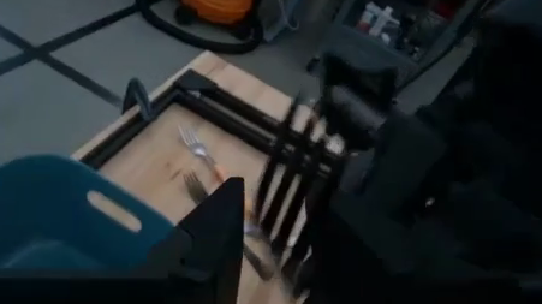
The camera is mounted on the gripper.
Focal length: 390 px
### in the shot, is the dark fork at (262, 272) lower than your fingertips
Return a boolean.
True.

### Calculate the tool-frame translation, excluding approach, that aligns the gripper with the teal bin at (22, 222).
229 millimetres to the left and 156 millimetres down.

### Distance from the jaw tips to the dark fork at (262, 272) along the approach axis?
296 millimetres.

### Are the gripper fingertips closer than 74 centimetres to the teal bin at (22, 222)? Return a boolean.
True

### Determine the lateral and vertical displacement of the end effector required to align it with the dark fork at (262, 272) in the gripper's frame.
10 millimetres to the right and 270 millimetres down.

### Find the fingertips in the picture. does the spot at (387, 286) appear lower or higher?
Lower.

